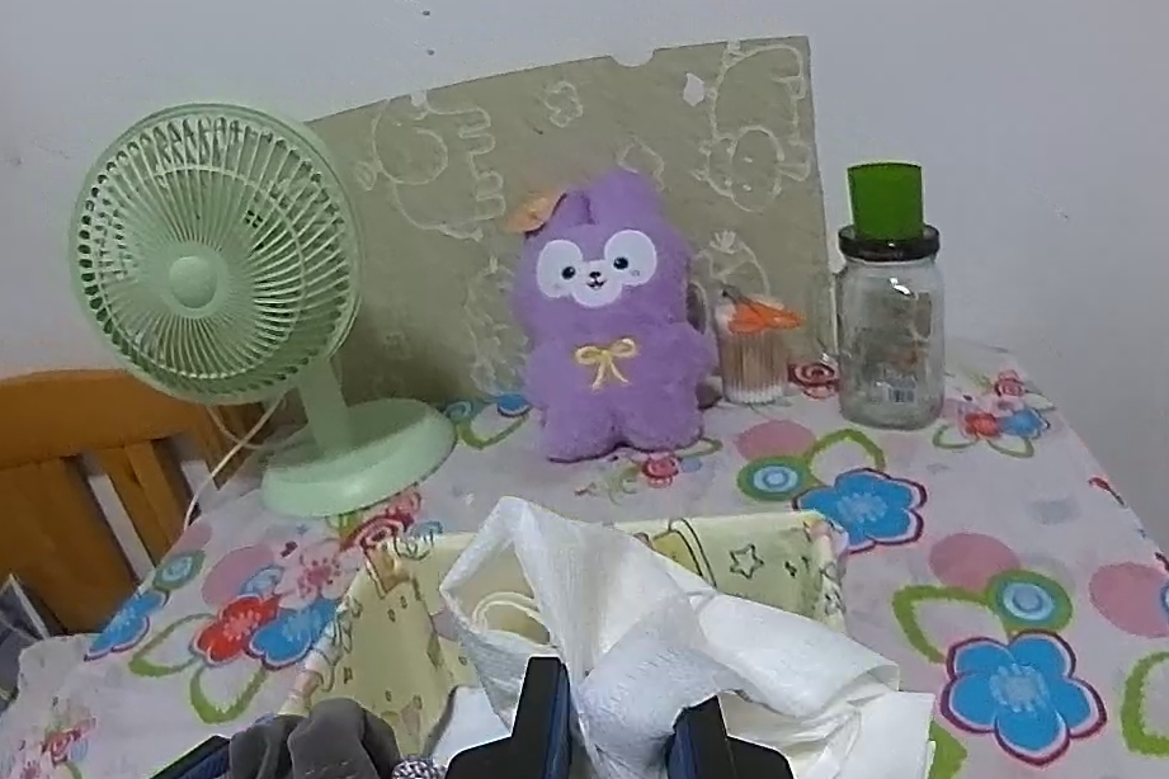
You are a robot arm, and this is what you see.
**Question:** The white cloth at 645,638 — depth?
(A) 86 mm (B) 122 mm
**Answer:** B

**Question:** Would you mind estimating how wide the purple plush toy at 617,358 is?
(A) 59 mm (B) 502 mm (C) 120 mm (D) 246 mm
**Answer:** C

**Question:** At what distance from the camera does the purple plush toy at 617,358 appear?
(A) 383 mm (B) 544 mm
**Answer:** B

